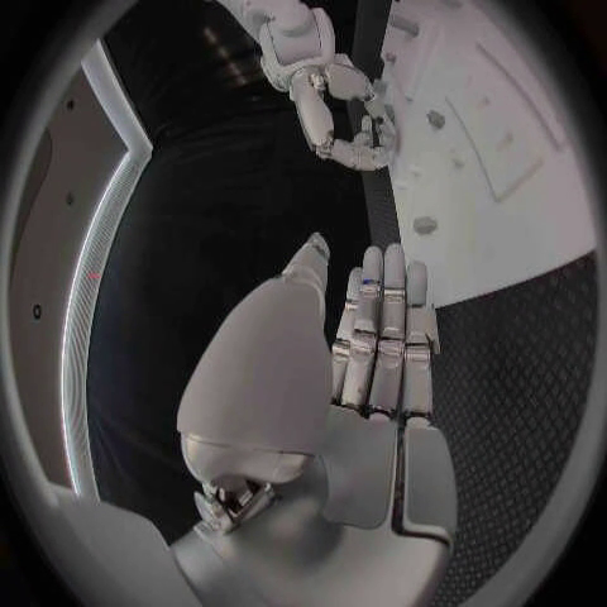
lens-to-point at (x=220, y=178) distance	870mm
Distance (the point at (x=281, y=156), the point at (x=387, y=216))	841mm
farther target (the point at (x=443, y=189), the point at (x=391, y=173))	the point at (x=391, y=173)
